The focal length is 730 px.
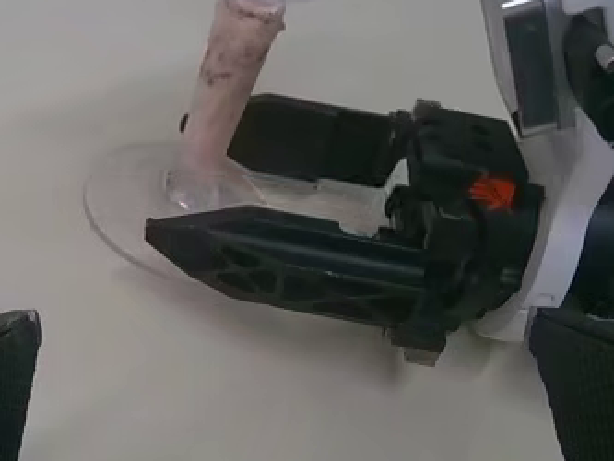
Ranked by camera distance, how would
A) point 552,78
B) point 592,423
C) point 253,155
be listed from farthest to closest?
1. point 253,155
2. point 552,78
3. point 592,423

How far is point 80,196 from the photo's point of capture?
230mm

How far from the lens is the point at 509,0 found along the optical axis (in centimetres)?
16.9

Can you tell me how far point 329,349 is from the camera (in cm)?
21.4

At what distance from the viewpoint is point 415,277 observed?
0.197 m

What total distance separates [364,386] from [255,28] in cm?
10.3

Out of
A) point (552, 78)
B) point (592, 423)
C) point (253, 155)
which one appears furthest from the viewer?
point (253, 155)

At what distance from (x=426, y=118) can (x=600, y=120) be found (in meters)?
0.076

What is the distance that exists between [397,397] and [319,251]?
50mm

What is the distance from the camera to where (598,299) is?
210mm

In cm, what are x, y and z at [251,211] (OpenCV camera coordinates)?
(-1.5, -0.5, 19.9)

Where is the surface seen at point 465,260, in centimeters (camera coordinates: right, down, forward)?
(4.1, 0.8, 19.9)

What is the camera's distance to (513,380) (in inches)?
9.13

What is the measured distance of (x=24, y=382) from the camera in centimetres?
9.4

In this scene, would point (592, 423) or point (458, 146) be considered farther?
point (458, 146)

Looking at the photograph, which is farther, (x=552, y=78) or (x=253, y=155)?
(x=253, y=155)

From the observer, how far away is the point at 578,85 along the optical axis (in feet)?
0.544

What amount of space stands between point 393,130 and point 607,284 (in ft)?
0.284

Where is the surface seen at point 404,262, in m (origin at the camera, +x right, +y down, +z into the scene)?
(0.025, 0.009, 0.197)

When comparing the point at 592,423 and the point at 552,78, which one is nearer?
the point at 592,423

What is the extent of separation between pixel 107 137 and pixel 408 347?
130 millimetres

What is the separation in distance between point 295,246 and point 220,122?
0.051 metres

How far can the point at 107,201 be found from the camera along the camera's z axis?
230mm
